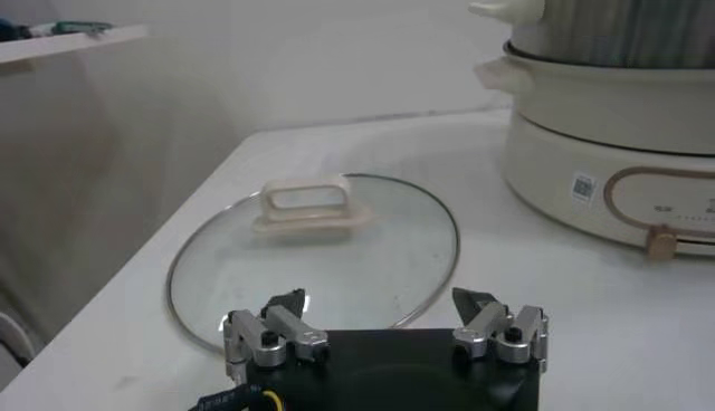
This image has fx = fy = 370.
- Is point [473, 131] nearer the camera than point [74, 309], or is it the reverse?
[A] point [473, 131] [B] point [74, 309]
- [A]
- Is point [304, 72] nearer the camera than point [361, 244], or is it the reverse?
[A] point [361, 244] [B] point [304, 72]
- [A]
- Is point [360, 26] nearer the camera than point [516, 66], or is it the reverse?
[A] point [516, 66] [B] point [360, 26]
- [A]
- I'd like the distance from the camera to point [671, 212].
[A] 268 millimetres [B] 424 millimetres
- [A]
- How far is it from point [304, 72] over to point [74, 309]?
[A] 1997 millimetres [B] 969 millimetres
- [B]
